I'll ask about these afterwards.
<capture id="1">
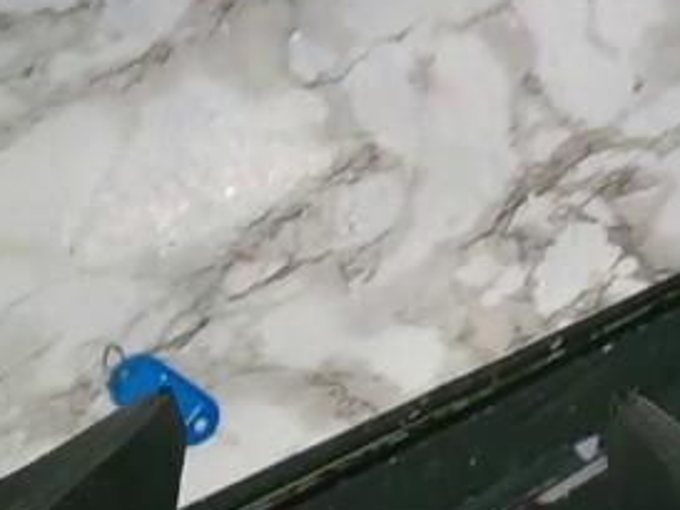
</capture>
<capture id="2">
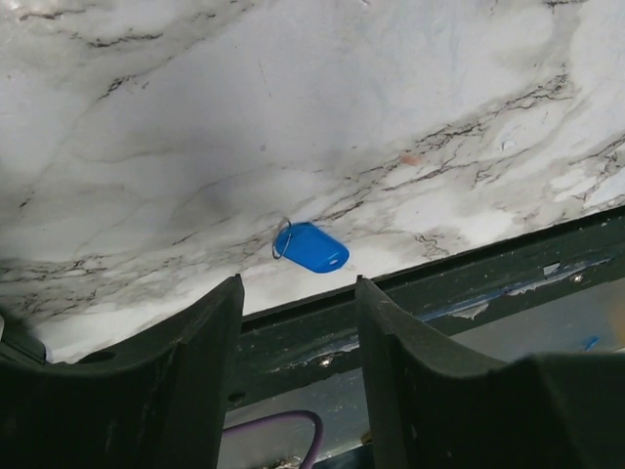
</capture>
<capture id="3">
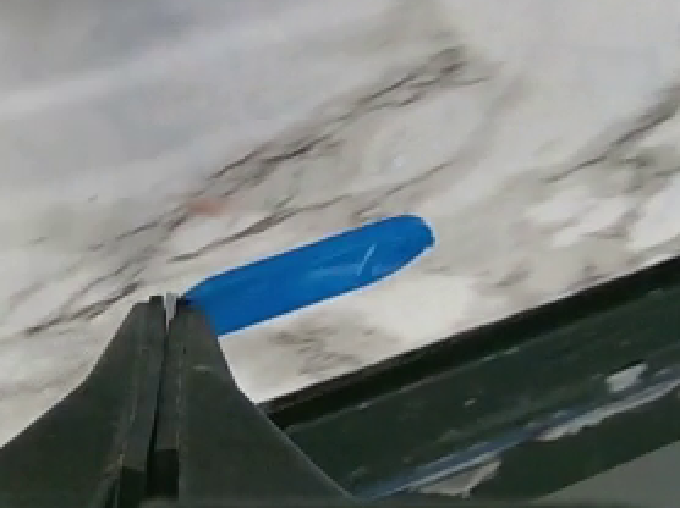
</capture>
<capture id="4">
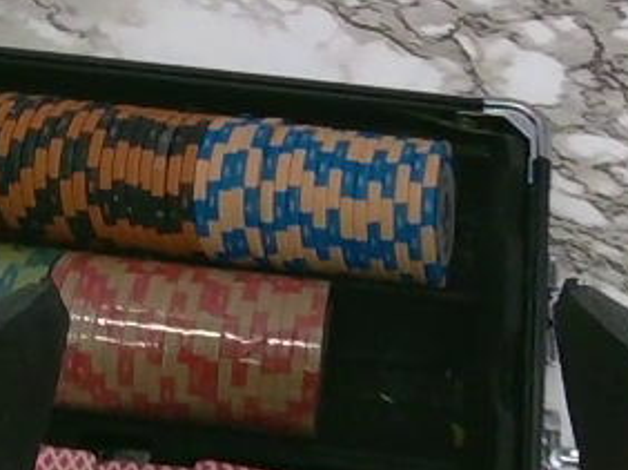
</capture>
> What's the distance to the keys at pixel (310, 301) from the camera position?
Roughly 8.2 inches.
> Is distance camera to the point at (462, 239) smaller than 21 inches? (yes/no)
Yes.
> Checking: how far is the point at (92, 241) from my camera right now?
Roughly 9.1 inches.
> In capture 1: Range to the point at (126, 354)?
Roughly 14.4 inches.
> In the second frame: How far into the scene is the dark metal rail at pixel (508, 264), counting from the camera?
Roughly 11.3 inches.
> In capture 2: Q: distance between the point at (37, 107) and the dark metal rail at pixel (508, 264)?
Roughly 11.5 inches.
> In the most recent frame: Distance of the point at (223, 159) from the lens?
Roughly 8.7 inches.
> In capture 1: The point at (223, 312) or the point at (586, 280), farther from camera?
The point at (586, 280).
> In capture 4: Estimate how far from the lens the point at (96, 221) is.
Roughly 8.9 inches.
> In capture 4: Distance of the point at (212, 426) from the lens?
Roughly 8.4 inches.
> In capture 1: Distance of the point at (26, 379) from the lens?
Roughly 13.7 inches.
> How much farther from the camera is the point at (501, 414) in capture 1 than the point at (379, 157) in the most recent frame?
9.8 inches.
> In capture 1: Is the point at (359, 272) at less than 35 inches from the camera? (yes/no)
Yes.
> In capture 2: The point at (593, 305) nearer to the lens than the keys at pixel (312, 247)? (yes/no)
No.
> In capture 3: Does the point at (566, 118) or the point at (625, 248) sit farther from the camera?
The point at (625, 248).
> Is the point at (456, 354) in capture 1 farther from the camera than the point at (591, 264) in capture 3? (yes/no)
Yes.
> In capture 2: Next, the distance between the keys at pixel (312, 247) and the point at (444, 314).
Roughly 6.9 inches.
